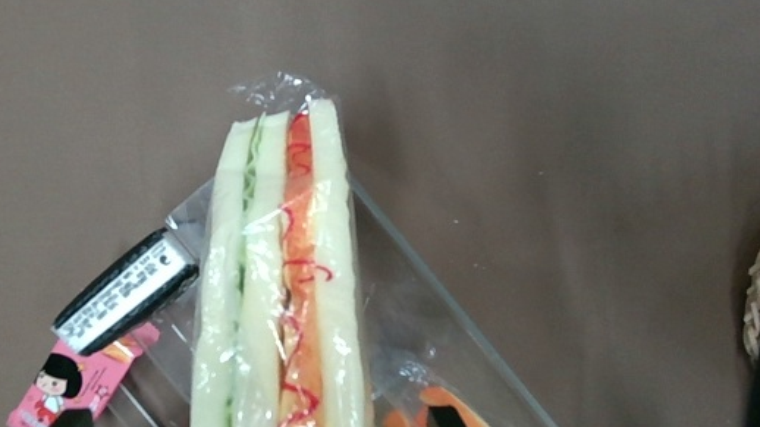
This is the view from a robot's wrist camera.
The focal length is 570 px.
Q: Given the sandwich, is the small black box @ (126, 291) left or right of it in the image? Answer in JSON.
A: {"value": "left"}
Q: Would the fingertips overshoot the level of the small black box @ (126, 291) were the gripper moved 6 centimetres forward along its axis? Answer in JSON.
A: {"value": false}
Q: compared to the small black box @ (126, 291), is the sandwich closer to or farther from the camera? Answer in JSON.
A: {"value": "closer"}
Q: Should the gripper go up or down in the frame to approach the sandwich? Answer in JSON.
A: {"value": "up"}
